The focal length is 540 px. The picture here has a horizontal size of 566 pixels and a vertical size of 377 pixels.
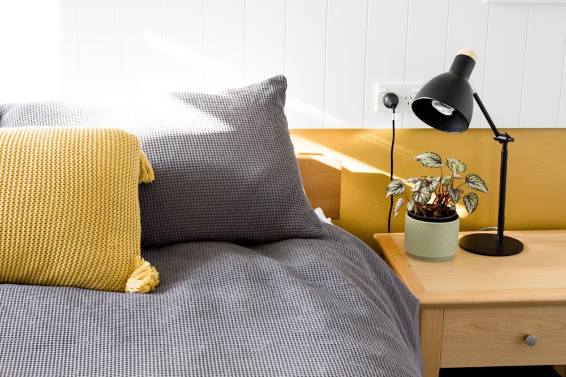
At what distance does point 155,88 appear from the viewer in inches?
60.6

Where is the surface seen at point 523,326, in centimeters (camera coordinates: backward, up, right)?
(-124, -32, 55)

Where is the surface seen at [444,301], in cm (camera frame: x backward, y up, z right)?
(-120, -25, 35)

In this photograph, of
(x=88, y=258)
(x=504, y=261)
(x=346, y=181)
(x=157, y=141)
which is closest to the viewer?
(x=88, y=258)

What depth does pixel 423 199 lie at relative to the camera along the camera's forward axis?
53.4 inches

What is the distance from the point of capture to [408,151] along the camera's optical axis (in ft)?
5.40

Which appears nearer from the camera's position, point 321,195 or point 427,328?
point 427,328

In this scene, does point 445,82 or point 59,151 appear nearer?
point 59,151

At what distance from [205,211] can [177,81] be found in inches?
22.5

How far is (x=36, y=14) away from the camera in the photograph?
1467 millimetres

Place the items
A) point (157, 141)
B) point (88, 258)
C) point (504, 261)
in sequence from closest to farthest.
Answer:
point (88, 258) < point (157, 141) < point (504, 261)

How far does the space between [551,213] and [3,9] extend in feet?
5.61

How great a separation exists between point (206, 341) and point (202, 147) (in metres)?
0.46

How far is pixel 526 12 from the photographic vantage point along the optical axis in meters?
1.55

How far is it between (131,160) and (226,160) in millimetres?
204

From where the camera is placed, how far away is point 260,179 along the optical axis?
113 centimetres

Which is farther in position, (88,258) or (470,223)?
(470,223)

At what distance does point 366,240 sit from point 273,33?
693 mm

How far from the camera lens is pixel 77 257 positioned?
918mm

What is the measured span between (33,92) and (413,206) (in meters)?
1.08

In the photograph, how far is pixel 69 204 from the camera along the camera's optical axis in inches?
36.3

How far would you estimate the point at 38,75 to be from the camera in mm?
1503

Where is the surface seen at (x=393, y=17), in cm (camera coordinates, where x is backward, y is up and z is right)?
(-154, 48, 31)
